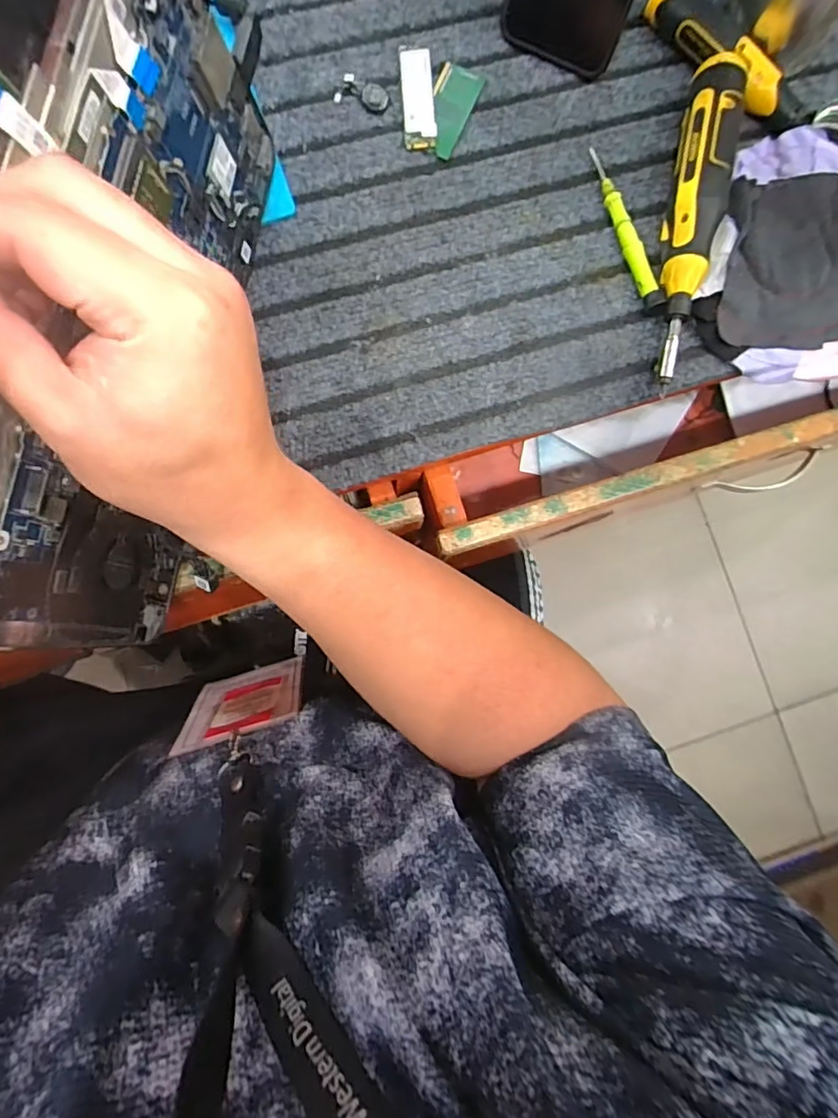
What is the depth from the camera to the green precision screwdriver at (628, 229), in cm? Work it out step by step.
Edges: (591, 147), (655, 308)
Real size across the line of sight ~ 11.7 cm
Apparent size = sqrt((655 - 591)**2 + (308 - 147)**2) = 173 px
Focal length ~ 550 px
Distance from the camera = focal length * real size / apparent size = 550 * 11.7 / 173 = 37.2 cm
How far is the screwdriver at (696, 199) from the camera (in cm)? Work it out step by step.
Edges: (725, 52), (662, 386)
Real size across the line of sight ~ 22.3 cm
Apparent size = sqrt((725 - 662)**2 + (386 - 52)**2) = 340 px
Distance from the camera = focal length * real size / apparent size = 550 * 22.3 / 340 = 36.1 cm
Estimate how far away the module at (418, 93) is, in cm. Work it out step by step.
Edges: (414, 48), (422, 151)
Real size across the line of sight ~ 7.1 cm
Apparent size = sqrt((422 - 414)**2 + (151 - 48)**2) = 103 px
Distance from the camera = focal length * real size / apparent size = 550 * 7.1 / 103 = 37.9 cm
